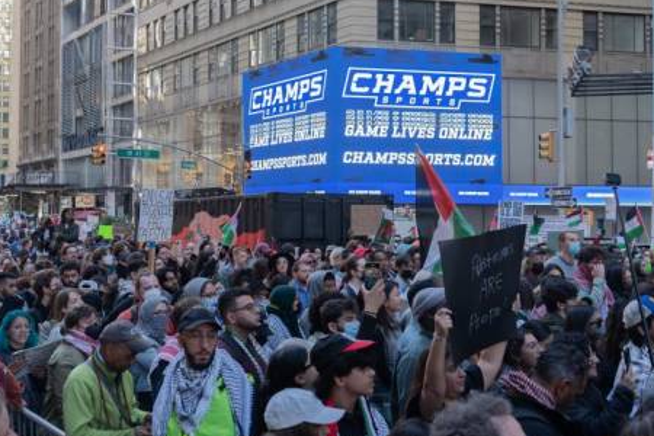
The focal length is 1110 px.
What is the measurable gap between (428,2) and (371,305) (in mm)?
43005

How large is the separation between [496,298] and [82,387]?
2.43m

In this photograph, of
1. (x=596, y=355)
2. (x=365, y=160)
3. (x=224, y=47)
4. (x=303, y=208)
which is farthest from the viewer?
(x=224, y=47)

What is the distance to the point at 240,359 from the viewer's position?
21.4 feet

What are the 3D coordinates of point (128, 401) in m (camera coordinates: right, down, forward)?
(-1.21, 1.12, 6.75)

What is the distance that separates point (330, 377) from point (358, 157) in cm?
4047

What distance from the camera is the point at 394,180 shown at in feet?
152

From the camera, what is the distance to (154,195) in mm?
19223

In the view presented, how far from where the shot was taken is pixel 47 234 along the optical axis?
132 feet

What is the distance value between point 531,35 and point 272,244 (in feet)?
89.9

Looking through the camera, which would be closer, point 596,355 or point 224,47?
point 596,355

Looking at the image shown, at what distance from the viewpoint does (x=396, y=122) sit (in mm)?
46377

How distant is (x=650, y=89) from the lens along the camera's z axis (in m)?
33.5

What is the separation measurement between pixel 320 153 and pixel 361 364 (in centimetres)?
4080

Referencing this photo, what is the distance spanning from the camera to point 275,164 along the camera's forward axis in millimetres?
50620

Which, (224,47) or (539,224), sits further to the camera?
(224,47)

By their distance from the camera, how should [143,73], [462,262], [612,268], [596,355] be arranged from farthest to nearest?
1. [143,73]
2. [612,268]
3. [596,355]
4. [462,262]

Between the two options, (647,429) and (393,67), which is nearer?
(647,429)

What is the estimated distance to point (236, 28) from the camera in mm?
58052

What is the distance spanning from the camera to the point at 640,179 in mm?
53296

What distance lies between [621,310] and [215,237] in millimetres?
23390

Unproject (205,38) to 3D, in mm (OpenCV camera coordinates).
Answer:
(-6772, -10024, 61744)

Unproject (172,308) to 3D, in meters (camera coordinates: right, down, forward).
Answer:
(-1.26, 0.74, 9.06)
